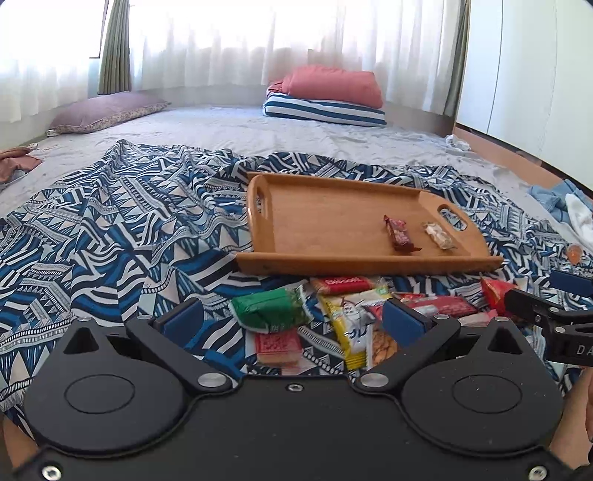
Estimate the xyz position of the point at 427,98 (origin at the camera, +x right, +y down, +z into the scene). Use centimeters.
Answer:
(90.2, -91.4, 156.8)

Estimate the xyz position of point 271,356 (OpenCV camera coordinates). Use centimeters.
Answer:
(-1.7, 9.3, 19.5)

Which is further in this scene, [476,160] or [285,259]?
[476,160]

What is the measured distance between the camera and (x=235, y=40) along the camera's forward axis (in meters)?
1.344

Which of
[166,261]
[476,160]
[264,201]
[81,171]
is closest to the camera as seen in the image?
[166,261]

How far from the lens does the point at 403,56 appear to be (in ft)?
4.679

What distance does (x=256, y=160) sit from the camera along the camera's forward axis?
0.563 metres

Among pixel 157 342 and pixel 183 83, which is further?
pixel 183 83

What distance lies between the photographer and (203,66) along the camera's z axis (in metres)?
1.409

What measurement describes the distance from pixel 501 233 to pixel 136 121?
1419 mm

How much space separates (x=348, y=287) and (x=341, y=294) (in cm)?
1.0

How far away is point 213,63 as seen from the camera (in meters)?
1.409

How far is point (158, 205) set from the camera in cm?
37.1

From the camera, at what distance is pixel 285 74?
1476mm

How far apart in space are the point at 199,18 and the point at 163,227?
1.644 metres

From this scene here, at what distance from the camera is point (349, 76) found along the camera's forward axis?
1303mm

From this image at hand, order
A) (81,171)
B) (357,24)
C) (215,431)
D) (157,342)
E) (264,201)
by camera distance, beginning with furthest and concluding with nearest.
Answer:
(357,24) → (81,171) → (264,201) → (157,342) → (215,431)

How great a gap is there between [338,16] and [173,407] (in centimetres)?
188.5

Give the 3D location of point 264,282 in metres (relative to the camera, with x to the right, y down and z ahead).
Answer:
(-0.031, 0.050, 0.275)

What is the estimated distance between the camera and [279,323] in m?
0.208

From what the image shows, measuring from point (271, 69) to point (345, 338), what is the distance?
164.8 centimetres

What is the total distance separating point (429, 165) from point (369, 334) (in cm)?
79.0
